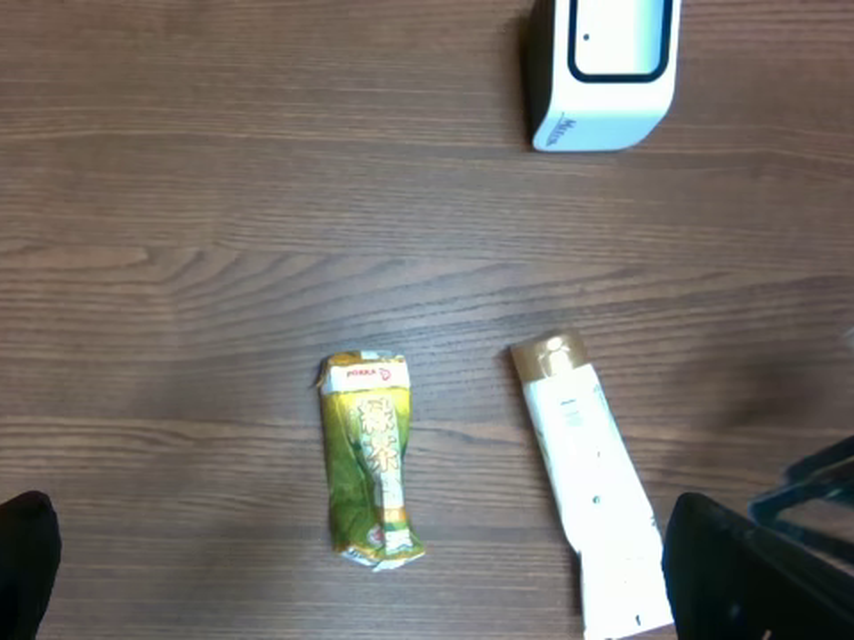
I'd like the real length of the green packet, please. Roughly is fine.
5 inches.
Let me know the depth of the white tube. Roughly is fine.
15 inches.
